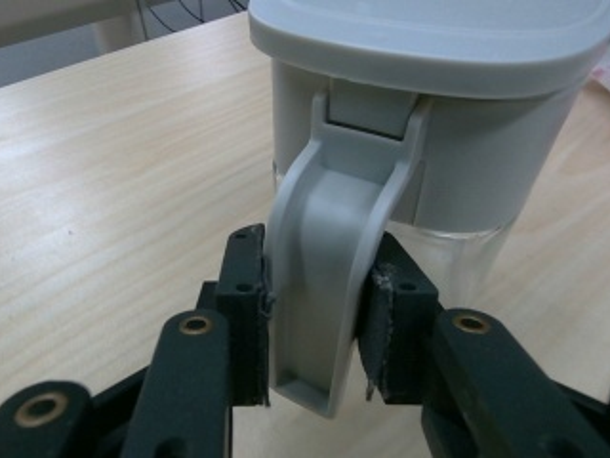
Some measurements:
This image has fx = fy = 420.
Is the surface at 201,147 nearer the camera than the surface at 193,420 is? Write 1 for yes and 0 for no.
0

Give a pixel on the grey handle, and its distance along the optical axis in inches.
338,277, 3.3 inches

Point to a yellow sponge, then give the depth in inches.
I can't find the yellow sponge in this picture.

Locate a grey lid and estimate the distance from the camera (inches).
431,37, 2.8 inches

